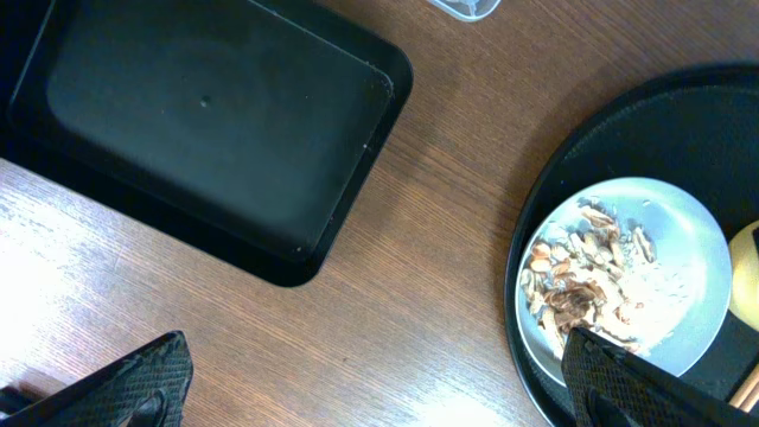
[INFO] the pale grey round plate at pixel 649,203 offset from the fingertips along pointing direction: 224 mm.
[INFO] the pale grey round plate at pixel 649,203 side relative to gripper (left/right): Right.
[INFO] claw tip to the black tray at pixel 673,134 distance: 355 mm.
